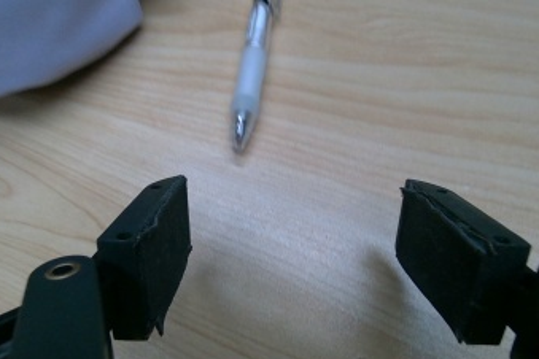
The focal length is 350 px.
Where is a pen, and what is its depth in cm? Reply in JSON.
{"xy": [250, 78], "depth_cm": 14.6}
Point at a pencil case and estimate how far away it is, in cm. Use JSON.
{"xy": [16, 40], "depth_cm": 12.7}
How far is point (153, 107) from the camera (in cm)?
15.1
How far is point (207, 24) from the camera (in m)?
0.18
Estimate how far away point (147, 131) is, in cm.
14.5
